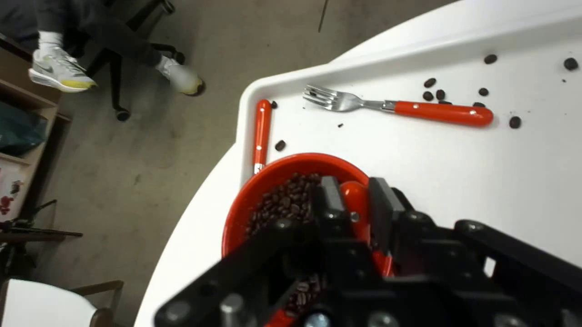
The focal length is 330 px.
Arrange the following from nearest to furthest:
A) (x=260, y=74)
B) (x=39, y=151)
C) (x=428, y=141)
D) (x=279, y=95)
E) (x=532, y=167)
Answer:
(x=532, y=167) < (x=428, y=141) < (x=279, y=95) < (x=260, y=74) < (x=39, y=151)

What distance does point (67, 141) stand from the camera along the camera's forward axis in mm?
1911

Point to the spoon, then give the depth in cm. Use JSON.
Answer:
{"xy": [356, 200], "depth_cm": 16.1}

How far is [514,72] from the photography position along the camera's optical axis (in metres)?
0.31

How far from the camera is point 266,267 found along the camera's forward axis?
0.334 feet

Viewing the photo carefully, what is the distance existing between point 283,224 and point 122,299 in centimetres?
155.4

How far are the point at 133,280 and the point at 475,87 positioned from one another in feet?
4.83

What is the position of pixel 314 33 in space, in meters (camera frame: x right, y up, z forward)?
(0.102, 0.552, 1.412)

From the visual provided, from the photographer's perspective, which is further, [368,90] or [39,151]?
[39,151]

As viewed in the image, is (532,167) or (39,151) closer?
(532,167)

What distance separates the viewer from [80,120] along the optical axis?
76.02 inches

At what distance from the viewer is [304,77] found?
0.39m

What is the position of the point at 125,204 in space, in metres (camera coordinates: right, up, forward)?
(-0.767, -0.192, 1.553)

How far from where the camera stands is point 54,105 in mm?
1900

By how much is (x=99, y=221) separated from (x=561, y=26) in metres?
1.77

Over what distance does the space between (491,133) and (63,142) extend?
2.21 meters

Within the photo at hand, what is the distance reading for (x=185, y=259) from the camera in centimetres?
40.0

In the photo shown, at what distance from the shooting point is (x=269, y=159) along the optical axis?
0.40 m
